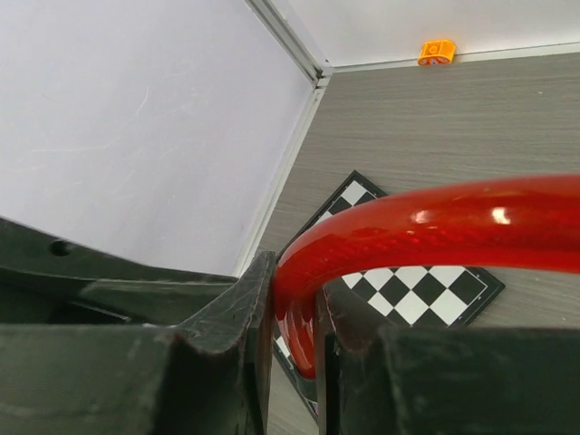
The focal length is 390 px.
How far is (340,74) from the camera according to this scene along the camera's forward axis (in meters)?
0.849

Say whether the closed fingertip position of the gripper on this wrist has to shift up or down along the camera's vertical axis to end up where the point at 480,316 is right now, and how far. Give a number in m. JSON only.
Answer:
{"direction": "down", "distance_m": 0.112}

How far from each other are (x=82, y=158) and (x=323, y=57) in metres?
0.551

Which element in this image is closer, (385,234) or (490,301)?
(385,234)

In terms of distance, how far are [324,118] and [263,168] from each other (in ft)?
0.569

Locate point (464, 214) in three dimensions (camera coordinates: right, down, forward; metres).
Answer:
(0.029, -0.001, 0.065)

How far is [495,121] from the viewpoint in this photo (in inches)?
23.61

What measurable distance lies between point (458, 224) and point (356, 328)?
3.0cm

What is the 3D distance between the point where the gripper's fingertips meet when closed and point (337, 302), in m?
0.054

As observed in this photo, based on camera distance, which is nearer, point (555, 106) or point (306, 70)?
point (555, 106)

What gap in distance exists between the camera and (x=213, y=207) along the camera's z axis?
79.1 centimetres

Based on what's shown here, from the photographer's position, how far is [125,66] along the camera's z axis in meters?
0.618

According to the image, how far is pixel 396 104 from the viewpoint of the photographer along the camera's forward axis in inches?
28.55

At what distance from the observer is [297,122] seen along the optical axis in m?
0.922

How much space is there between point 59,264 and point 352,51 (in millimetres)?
794

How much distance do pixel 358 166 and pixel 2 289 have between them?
2.033 feet

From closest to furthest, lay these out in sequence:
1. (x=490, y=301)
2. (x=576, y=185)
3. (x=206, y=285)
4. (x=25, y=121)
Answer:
1. (x=576, y=185)
2. (x=206, y=285)
3. (x=490, y=301)
4. (x=25, y=121)

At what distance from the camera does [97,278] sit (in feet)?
0.503

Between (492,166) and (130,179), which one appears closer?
(492,166)

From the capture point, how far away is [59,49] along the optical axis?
54.8cm

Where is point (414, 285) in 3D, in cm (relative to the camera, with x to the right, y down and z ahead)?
(17.6, 9.7, 54.7)

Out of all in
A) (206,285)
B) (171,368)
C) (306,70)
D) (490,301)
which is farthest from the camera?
(306,70)

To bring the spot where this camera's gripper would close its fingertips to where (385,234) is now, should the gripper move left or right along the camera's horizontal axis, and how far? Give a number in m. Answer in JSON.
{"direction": "right", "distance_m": 0.017}

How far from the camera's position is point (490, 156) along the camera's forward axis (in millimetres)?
581

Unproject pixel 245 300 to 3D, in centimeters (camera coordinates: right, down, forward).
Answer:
(-1.1, 2.1, 9.8)

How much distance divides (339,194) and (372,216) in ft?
2.025

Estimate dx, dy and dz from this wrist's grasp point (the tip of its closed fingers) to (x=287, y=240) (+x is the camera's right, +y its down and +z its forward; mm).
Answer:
(-5, 26, 593)
